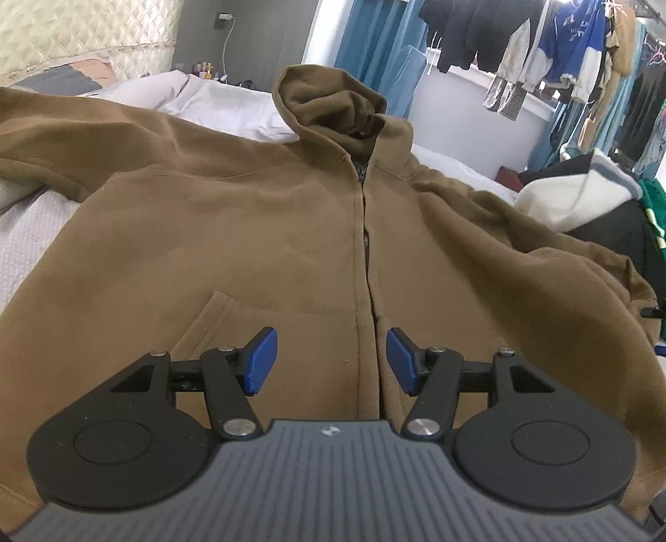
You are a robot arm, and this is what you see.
Operator: Work out how far point (118, 203) is from the camera's viewpoint. Report lengths in m.
Robot: 0.251
Operator: Work out how far point (154, 269) is from the camera's viewpoint. Report lengths in m.
Robot: 0.224
Operator: Work out how far point (499, 33) is from the camera's viewpoint. Report lengths in m.
Robot: 0.933
Operator: Work out how far point (420, 42) is from the camera's viewpoint. Report lengths in m.
Robot: 1.612
Operator: Work out how far point (448, 343) is from the camera's viewpoint. Report lengths in m.
Robot: 0.261
Operator: Work out how far point (88, 154) is from the camera's viewpoint. Report lengths in m.
Robot: 0.271
